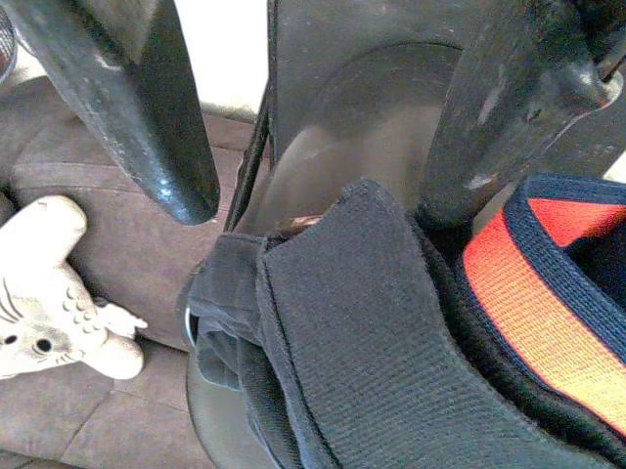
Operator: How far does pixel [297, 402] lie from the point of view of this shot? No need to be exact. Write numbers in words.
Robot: Three inches
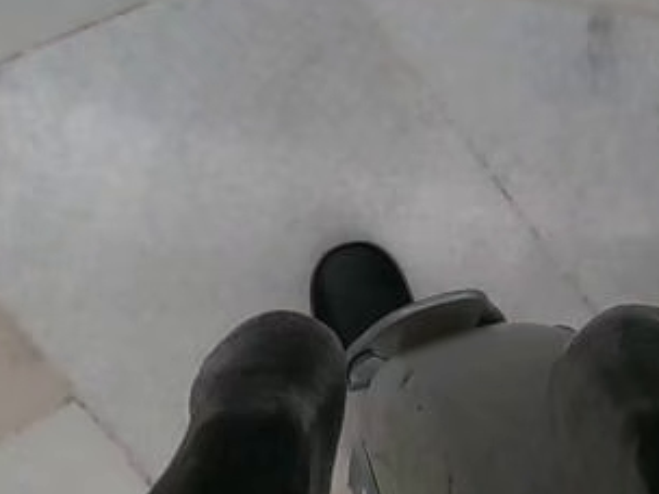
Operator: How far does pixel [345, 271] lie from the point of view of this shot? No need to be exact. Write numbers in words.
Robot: Twenty-three inches
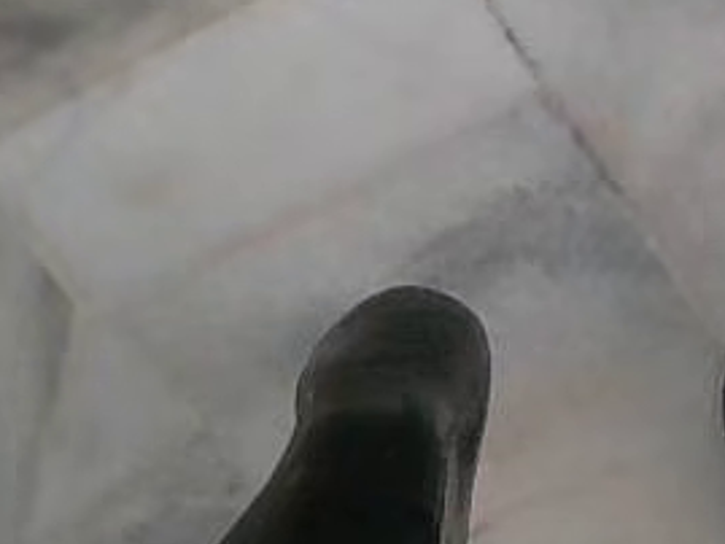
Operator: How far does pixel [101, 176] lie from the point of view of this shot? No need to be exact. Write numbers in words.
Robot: Twenty-six inches
